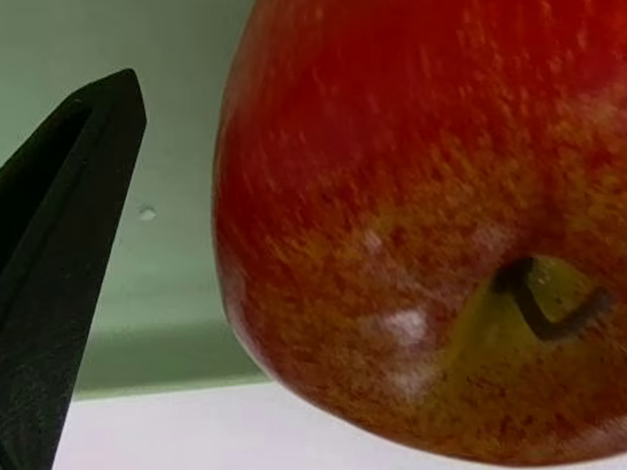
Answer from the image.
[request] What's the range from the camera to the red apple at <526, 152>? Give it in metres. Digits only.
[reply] 0.078
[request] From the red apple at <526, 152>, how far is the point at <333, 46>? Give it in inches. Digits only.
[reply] 0.8
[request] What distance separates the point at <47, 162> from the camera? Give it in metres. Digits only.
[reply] 0.101
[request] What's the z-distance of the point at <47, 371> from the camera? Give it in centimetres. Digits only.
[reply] 9.3
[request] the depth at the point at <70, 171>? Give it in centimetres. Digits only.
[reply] 9.9
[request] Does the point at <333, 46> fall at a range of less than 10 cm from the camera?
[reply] Yes
